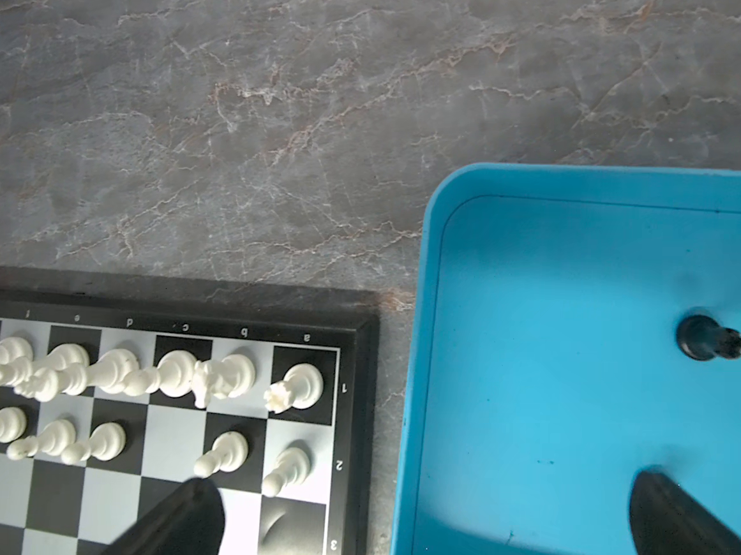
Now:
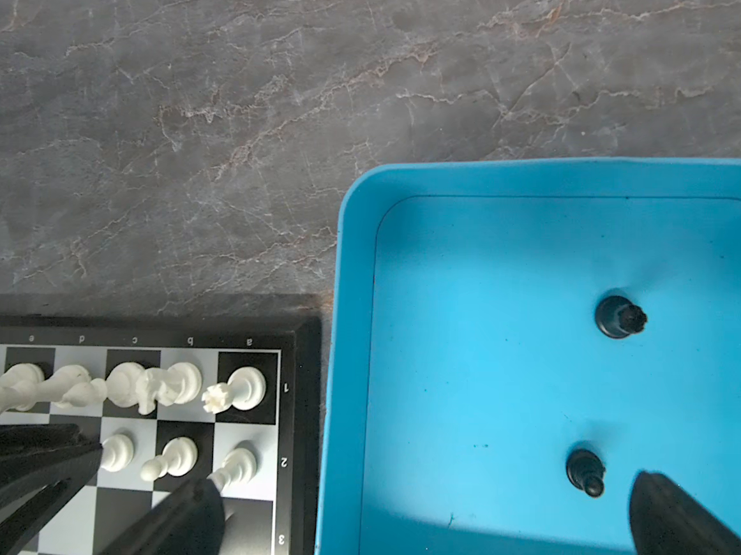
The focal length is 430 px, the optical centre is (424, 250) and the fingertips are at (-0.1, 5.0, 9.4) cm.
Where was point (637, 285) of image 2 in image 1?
[724, 305]
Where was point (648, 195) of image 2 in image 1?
out of view
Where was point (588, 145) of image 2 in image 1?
[675, 152]
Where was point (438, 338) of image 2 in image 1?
[505, 346]
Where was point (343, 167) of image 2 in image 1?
[408, 160]
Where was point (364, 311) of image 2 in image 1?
[431, 313]
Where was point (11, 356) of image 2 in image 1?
[56, 335]
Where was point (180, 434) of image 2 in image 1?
[230, 428]
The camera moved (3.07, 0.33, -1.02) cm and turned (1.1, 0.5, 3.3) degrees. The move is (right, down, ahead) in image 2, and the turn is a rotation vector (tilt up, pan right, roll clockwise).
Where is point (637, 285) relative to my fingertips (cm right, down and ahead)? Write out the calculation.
Same point in image 1: (724, 305)
Lens distortion: small
Without the rotation = (724, 305) rotated by (-1.1, -0.5, -3.3) degrees = (722, 296)
Shift in x = 722 - 637 = 85 px
Pixels from centre = 722 - 424 = 298 px
Depth = (focal length * move right - pixels from centre * move ahead) / shift = (430 * 3.07 - 298 * (-1.02)) / 85 = (1320.1 - (-303.96)) / 85 = 1624.06 / 85 = 19.1 cm
Right of the camera = (x - centre x) * depth / focal length = (637 - 424) * 19.1 / 430 = 9.5 cm
Down from the camera = (y - centre y) * depth / focal length = (285 - 250) * 19.1 / 430 = 1.6 cm
From the fingertips = (right, down, depth) - fingertips = (9.5, 1.6, 19.1) - (-0.1, 5.0, 9.4) = (9.6, -3.4, 9.7) cm
Would the fingertips close on that exact spot? no
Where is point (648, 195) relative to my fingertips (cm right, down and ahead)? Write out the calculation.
Same point in image 1: out of view, so can't triangulate
Estimated depth ≈ 19.2 cm
Right of the camera ≈ 10.0 cm
Down from the camera ≈ -2.3 cm
From the fingertips = (right, down, depth) - fingertips = (10.0, -2.3, 19.2) - (-0.1, 5.0, 9.4) = (10.1, -7.3, 9.8) cm
Would the fingertips close on that exact spot? no
